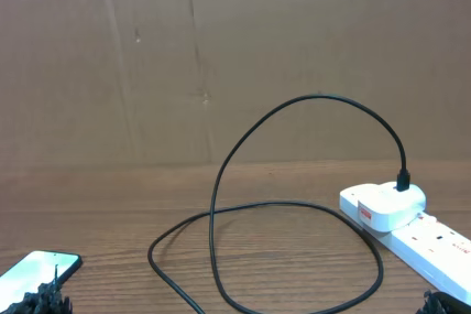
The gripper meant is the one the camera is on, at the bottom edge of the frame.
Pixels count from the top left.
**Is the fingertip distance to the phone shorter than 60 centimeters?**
yes

